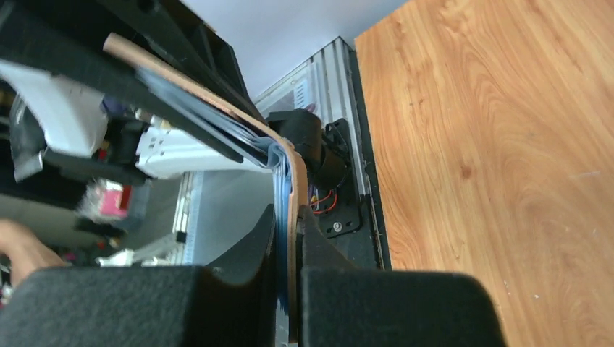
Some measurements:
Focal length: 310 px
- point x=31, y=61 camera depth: 5.7 inches
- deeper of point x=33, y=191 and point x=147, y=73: Point x=33, y=191
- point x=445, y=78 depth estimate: 17.0 inches
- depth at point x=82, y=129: 14.7 inches
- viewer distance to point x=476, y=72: 15.9 inches
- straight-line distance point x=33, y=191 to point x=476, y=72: 169.3 inches
